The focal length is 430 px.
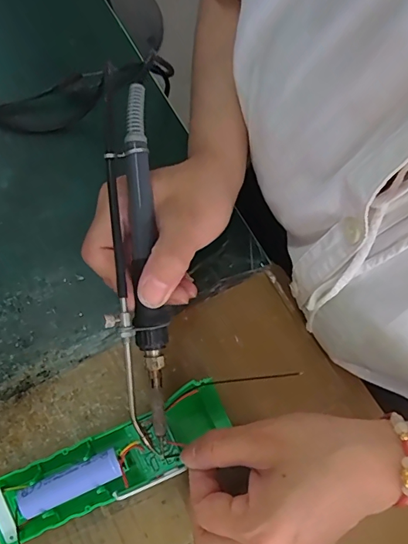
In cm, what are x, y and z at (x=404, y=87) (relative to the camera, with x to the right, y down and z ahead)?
(8.4, -7.6, 20.6)

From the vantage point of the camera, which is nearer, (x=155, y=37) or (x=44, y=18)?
(x=44, y=18)

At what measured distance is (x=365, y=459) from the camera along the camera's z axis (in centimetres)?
20.2

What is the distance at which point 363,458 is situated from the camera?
0.202 metres

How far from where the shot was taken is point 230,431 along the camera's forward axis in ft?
0.750

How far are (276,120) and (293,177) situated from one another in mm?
32

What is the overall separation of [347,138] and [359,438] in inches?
5.68

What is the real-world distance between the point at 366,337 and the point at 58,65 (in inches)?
20.88

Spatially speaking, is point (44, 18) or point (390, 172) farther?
point (44, 18)

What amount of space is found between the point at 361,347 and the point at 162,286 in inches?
4.83

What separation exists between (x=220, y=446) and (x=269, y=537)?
0.049m

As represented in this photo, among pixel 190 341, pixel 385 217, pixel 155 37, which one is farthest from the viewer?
pixel 155 37

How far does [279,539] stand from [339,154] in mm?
189

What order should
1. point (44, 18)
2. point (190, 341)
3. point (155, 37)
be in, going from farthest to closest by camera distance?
point (155, 37) > point (44, 18) > point (190, 341)

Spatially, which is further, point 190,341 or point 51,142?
point 51,142

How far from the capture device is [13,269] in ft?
1.044

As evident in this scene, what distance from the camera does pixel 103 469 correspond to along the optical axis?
9.46 inches

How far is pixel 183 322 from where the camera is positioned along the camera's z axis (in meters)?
0.311

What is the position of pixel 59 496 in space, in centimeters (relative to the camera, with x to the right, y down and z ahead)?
(-8.5, 13.3, 23.3)

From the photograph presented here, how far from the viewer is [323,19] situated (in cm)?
22.4

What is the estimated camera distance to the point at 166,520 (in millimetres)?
259

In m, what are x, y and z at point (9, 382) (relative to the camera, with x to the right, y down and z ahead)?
(-0.138, 0.078, 0.286)

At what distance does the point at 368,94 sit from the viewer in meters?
0.213
